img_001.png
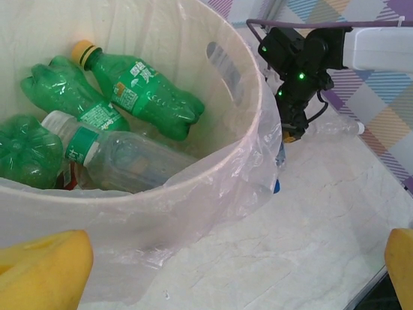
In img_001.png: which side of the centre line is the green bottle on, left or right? Left
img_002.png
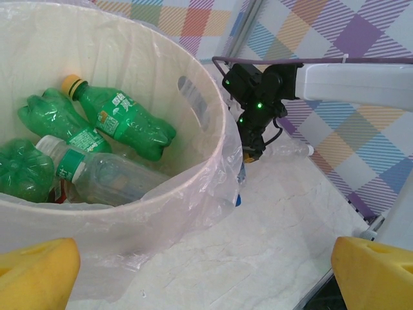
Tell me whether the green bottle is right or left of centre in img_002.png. Left
